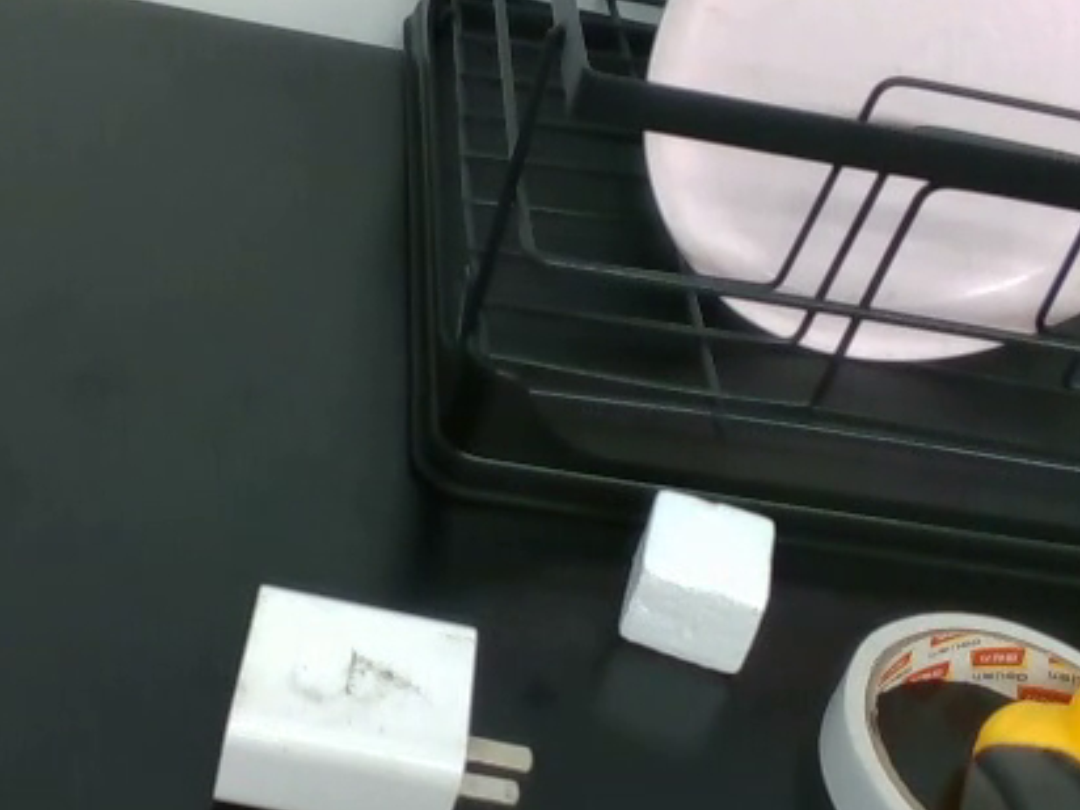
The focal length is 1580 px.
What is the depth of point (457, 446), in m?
0.461
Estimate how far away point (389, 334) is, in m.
0.514
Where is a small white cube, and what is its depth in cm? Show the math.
Pixel: (695, 601)
Edges: (679, 657), (722, 506)
Apparent size = √((722 − 679)² + (657 − 506)²) = 157 px
Real size ≈ 4.3 cm
Depth = focal length × real size / apparent size = 1580 × 4.3 / 157 = 43.3 cm
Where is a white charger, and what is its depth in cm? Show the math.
Pixel: (352, 701)
Edges: (236, 691), (531, 752)
Apparent size = √((531 − 236)² + (752 − 691)²) = 301 px
Real size ≈ 7.2 cm
Depth = focal length × real size / apparent size = 1580 × 7.2 / 301 = 37.8 cm
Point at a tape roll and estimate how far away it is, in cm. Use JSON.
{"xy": [1010, 659], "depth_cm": 43.2}
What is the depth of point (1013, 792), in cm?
10.1
